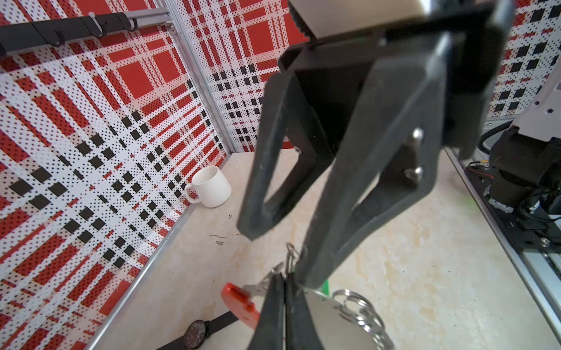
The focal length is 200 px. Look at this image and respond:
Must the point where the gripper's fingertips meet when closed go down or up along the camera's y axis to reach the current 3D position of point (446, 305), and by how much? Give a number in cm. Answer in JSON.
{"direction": "down", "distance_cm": 13.8}

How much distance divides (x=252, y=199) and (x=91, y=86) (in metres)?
0.55

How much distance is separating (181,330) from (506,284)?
544 millimetres

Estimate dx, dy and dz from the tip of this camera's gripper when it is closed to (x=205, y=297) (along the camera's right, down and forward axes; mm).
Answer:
(-158, 185, 303)

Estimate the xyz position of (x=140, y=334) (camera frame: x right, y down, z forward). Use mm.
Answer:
(-274, 289, 376)

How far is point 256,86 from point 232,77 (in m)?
0.09

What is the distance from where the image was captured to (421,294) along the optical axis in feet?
1.04

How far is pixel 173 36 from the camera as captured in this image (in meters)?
0.61

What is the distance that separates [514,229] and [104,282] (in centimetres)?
83.3

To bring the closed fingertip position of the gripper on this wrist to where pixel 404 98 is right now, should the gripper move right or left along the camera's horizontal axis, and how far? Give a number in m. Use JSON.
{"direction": "right", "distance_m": 0.038}

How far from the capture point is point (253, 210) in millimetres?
94

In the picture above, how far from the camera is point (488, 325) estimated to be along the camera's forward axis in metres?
0.27

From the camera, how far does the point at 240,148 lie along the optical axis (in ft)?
2.88

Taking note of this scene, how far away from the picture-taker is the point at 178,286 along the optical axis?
42.9 cm

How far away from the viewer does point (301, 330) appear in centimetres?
6.2

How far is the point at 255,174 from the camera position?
93mm

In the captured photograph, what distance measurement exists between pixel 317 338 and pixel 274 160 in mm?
65

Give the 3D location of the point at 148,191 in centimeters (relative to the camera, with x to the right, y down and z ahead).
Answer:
(-37.6, 4.9, 54.9)

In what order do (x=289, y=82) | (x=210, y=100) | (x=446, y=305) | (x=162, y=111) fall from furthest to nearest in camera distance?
(x=210, y=100), (x=162, y=111), (x=446, y=305), (x=289, y=82)

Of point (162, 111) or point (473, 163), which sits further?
point (162, 111)

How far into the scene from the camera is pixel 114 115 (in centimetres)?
46.6

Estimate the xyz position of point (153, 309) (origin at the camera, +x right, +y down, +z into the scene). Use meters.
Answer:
(-0.268, 0.263, 0.406)

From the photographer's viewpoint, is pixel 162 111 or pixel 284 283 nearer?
pixel 284 283

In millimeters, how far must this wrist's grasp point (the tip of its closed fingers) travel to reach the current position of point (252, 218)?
33

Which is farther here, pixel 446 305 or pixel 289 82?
pixel 446 305

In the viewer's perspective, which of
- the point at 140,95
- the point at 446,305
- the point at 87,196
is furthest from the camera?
the point at 140,95

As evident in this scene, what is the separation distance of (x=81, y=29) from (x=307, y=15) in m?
0.52
